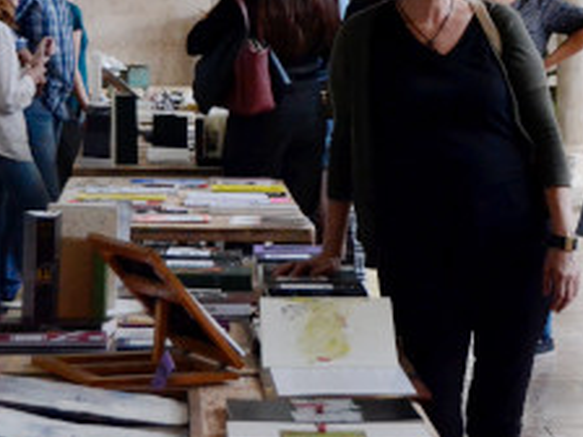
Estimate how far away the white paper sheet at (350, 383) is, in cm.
328.9
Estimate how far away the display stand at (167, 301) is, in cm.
341.6
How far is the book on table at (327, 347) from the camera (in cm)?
342.0
